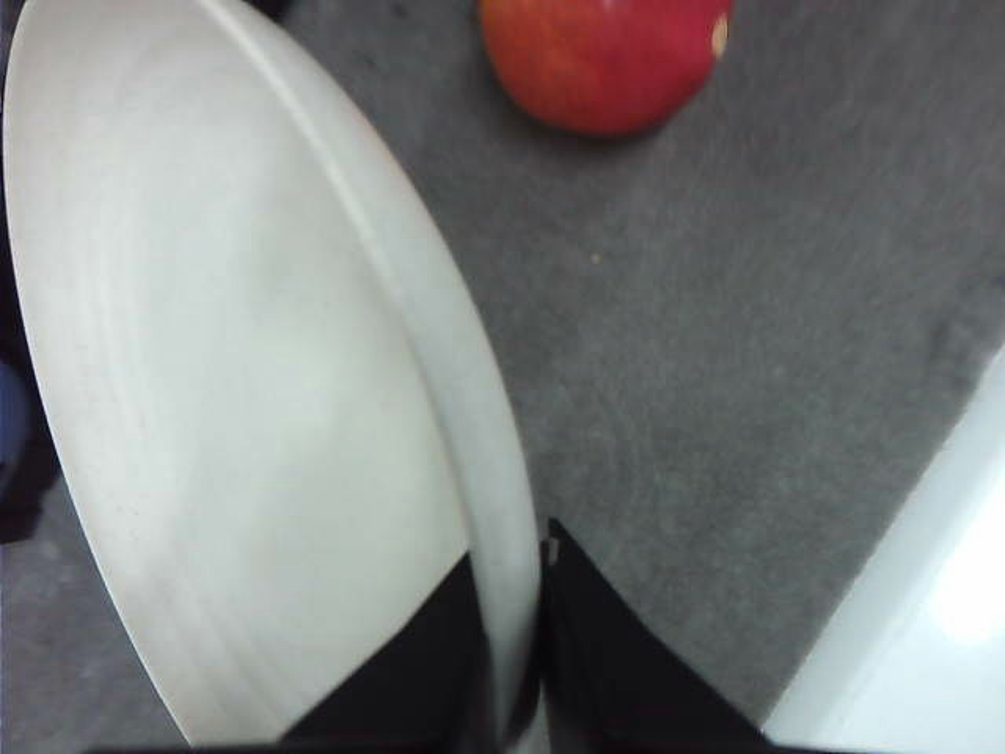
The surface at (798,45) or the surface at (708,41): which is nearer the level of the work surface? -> the surface at (798,45)
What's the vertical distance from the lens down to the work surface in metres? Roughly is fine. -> roughly 0.26 metres
